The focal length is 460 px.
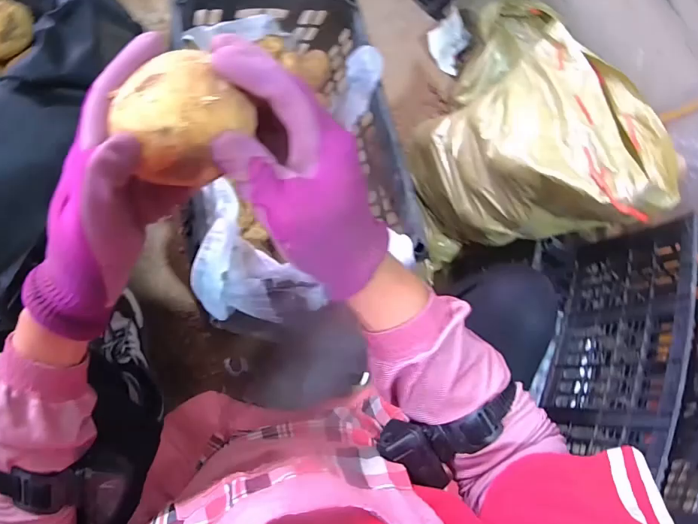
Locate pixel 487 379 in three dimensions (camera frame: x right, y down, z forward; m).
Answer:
(0.100, 0.084, 0.314)

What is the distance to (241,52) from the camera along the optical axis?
0.719 ft

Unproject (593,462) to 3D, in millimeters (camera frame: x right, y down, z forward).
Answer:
(173, 142, 270)

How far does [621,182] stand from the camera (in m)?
0.524

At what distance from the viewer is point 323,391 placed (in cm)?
82.3

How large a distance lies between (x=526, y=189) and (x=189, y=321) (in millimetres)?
610

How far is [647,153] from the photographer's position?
60.4 centimetres

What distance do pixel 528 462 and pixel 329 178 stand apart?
23.5 centimetres

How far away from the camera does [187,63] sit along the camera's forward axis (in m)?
0.215

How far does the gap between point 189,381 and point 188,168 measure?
2.191 ft

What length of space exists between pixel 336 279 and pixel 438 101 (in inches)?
38.23

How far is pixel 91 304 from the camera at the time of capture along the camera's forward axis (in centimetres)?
22.2

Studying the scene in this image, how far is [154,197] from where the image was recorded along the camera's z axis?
0.271 meters

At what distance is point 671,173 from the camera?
1.784ft

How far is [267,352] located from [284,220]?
1.937ft

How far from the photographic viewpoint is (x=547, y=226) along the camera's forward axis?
0.713 metres

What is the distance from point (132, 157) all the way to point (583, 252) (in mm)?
809

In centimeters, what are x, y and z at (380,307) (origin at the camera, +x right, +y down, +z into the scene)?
(2.1, 3.0, 29.7)
